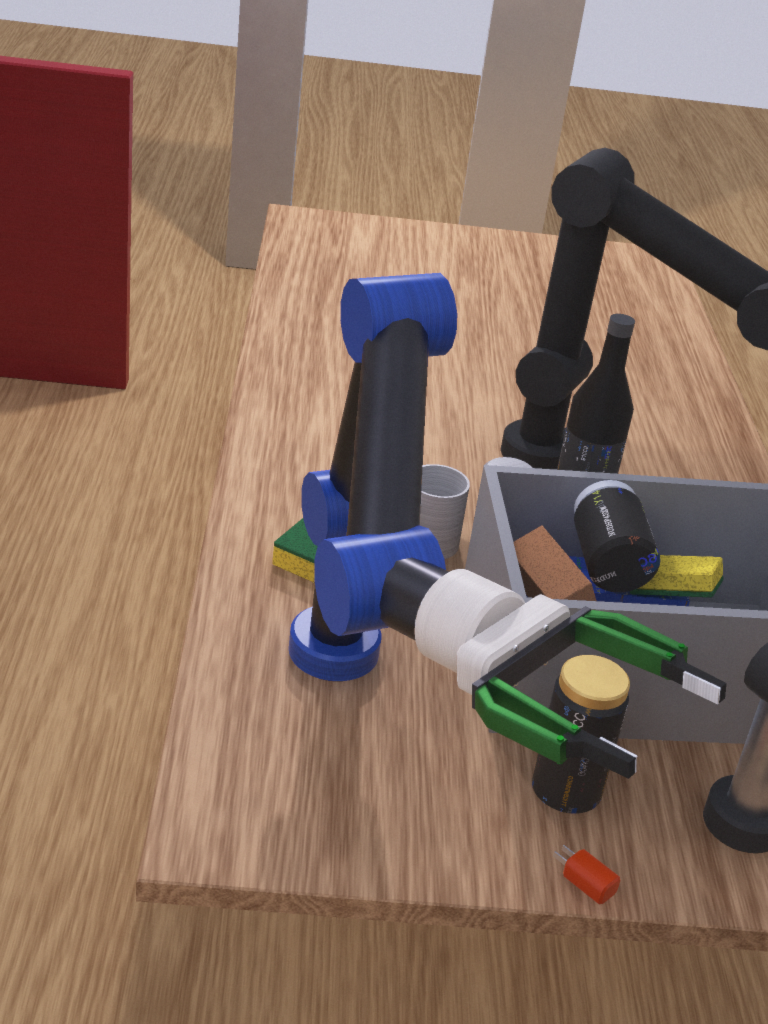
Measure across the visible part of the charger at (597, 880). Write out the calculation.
Actual span ~ 5.2 cm
Edge pixels: (569, 858), (614, 894)
Span in pixels = sqrt((614 - 569)**2 + (894 - 858)**2) = 58 px
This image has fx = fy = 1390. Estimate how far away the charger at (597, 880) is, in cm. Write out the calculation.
Depth = focal length * actual span / span in pixels = 1390 * 5.2 / 58 = 124.6 cm
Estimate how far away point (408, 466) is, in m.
1.140
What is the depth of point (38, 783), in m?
2.169
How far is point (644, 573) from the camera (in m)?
1.487
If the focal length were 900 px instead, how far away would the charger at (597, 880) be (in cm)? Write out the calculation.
Depth = focal length * actual span / span in pixels = 900 * 5.2 / 58 = 80.7 cm
